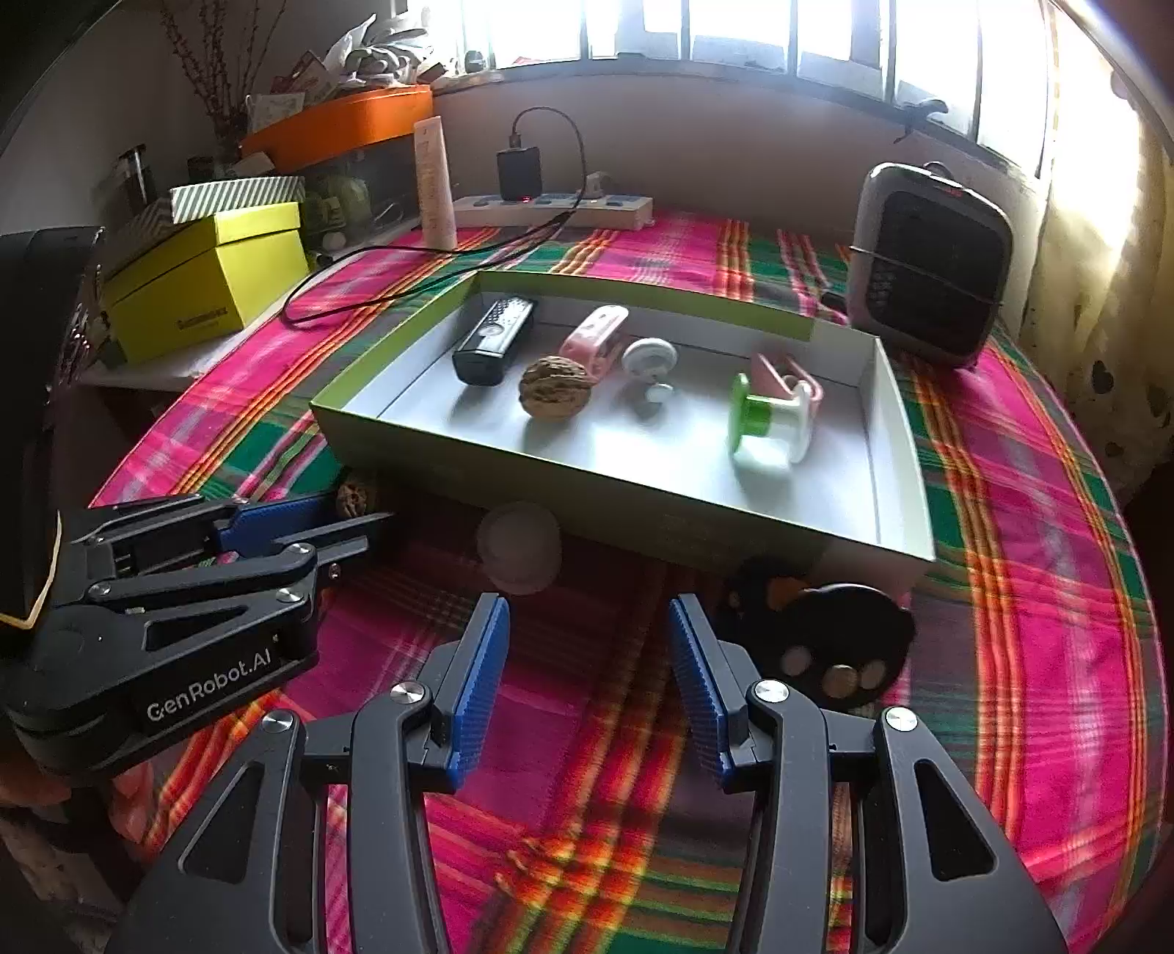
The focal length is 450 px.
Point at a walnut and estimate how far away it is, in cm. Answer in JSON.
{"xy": [556, 385], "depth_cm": 18.3}
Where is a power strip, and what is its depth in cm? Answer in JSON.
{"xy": [629, 213], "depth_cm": 39.8}
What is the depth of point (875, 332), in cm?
25.4
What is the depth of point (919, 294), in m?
0.215
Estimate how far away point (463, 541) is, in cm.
16.1
